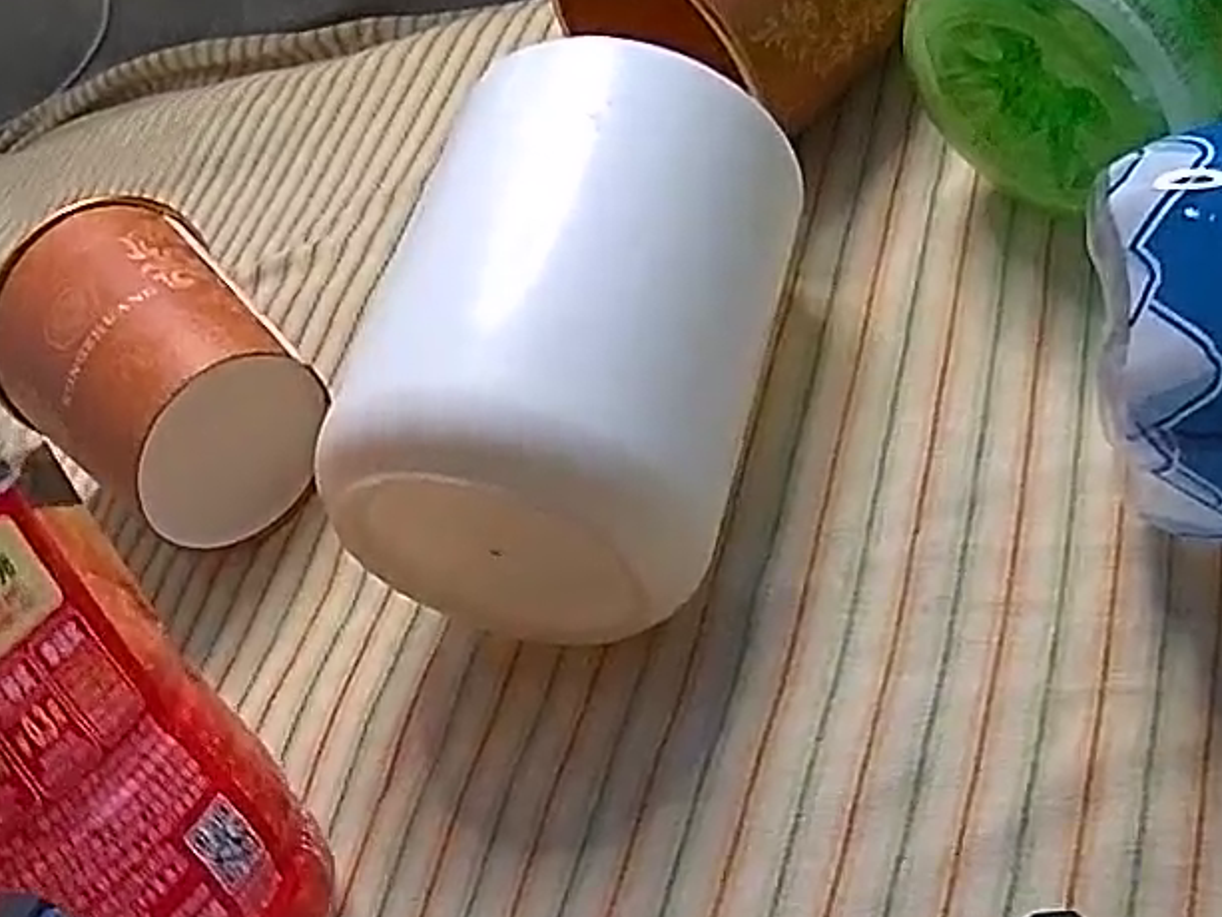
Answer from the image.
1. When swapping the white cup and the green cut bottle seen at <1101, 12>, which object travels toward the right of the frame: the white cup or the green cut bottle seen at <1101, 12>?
The white cup
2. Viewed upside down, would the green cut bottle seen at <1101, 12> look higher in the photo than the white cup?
No
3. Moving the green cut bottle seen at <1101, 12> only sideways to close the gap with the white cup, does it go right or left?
Left
